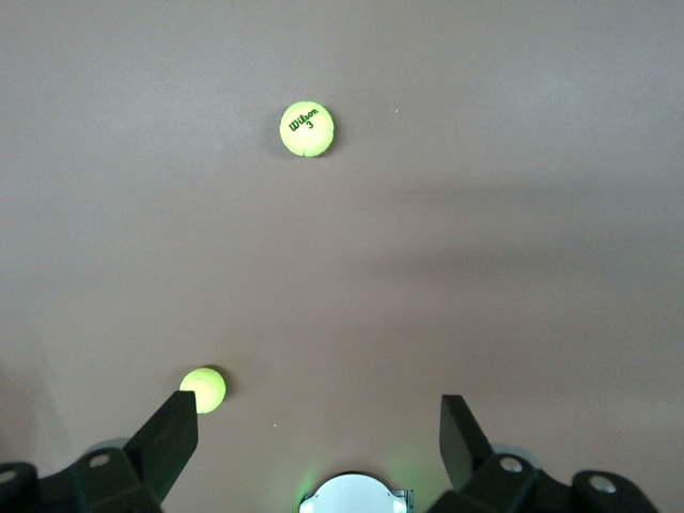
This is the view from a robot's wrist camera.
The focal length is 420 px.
> Let me check the distance from the point at (545, 186) to the point at (659, 425).
A) 38.6 inches
B) 165.0 inches
C) 79.8 inches
D) 18.7 inches
D
> The point at (646, 361) to the point at (457, 363), how far?
A) 123.8 inches
B) 26.3 inches
C) 57.1 inches
D) 12.1 inches
D
> Between the point at (337, 99) and the point at (542, 88), what's the distance?
A) 7.1 inches
B) 4.7 inches
C) 3.0 inches
D) 10.9 inches
D
